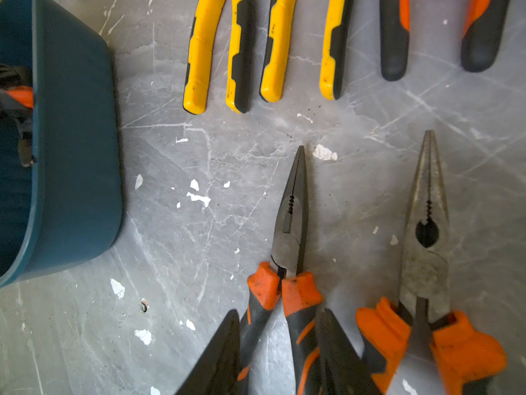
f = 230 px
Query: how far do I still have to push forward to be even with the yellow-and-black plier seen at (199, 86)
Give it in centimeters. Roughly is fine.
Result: 12 centimeters in the pointing direction.
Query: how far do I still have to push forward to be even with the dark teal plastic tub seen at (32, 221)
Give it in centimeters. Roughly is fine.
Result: 6 centimeters in the pointing direction.
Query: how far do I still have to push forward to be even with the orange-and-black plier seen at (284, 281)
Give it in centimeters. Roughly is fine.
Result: 3 centimeters in the pointing direction.
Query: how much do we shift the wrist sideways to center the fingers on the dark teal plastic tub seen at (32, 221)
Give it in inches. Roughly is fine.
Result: Best guess: 6 inches left.
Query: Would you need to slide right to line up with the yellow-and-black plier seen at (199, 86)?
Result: No.
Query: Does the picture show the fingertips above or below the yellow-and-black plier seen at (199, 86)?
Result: In the picture, the fingertips are below the yellow-and-black plier seen at (199, 86).
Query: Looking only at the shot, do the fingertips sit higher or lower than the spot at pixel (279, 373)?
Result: The fingertips are higher in the shot.
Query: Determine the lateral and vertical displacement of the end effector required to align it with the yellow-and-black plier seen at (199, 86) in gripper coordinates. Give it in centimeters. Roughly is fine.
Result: Go 6 centimeters left and 8 centimeters up.
